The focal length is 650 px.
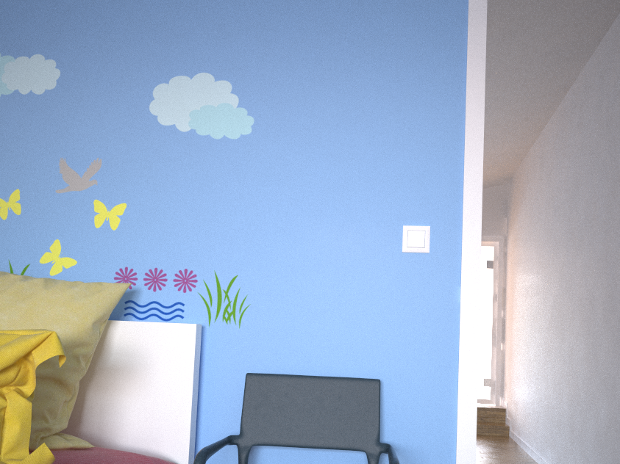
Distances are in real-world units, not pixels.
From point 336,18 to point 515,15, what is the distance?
2153 mm

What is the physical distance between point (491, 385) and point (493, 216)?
2.15m

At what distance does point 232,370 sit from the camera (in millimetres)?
1948

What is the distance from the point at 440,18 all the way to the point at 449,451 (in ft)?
4.25

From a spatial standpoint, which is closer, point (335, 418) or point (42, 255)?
point (335, 418)

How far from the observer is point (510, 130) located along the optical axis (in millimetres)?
6065

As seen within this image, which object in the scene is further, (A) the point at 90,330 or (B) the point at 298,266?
(B) the point at 298,266

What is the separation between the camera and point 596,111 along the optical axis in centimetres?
445

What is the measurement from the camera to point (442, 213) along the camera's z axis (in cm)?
193

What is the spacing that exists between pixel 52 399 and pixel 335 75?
1239 millimetres

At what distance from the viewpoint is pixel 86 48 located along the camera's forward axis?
7.19 feet

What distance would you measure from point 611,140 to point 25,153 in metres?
3.40

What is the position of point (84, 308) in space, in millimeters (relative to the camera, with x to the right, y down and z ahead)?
(-622, 213, 1803)

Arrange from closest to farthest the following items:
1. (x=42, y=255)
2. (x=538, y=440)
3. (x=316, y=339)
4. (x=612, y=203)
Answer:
1. (x=316, y=339)
2. (x=42, y=255)
3. (x=612, y=203)
4. (x=538, y=440)

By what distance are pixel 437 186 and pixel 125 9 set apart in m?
1.17

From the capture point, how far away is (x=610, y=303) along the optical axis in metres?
3.90

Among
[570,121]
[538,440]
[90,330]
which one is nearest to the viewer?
[90,330]

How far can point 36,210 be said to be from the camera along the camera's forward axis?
2.13 metres

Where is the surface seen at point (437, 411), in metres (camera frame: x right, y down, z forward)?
(0.37, 0.52, 1.84)

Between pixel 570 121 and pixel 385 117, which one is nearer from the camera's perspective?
pixel 385 117

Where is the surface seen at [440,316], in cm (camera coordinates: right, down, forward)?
(38, 25, 188)

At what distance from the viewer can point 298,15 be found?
2098mm

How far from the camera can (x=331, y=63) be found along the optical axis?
206 centimetres
